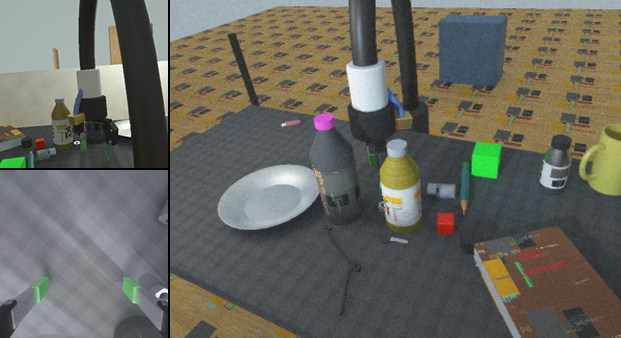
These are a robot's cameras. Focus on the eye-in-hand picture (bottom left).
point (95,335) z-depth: 12.6cm
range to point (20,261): 11.2cm
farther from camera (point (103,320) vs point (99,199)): point (103,320)
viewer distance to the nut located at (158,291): 10.2cm
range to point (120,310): 11.8cm
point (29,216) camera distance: 10.3cm
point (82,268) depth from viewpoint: 11.1cm
